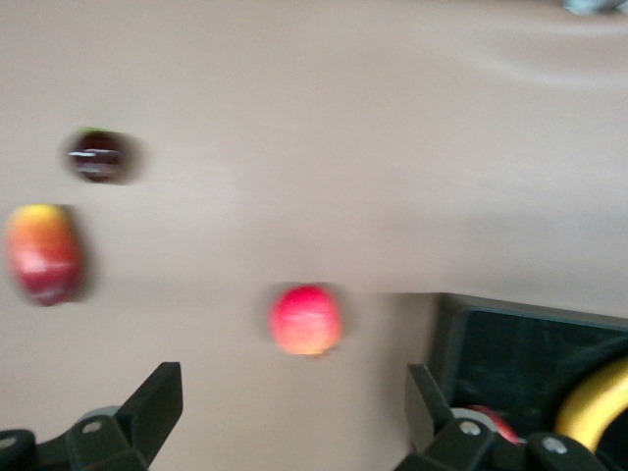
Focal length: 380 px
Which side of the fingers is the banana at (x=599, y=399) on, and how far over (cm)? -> 33.0 cm to the right or so.
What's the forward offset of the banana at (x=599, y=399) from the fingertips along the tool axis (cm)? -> 25.3 cm more.
